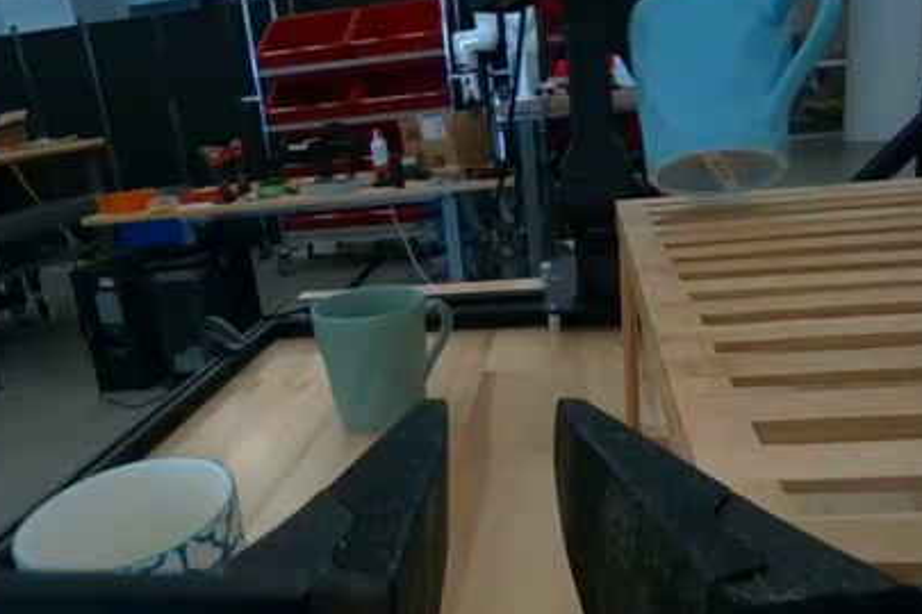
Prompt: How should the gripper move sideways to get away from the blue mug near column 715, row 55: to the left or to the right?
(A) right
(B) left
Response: B

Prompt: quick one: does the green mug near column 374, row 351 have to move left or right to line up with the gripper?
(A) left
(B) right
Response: B

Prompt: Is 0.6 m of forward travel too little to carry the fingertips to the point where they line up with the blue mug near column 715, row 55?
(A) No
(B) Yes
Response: A

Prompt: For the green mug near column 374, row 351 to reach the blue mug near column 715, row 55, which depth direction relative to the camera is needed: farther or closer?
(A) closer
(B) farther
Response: A

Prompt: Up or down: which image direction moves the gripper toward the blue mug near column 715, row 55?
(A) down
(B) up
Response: B

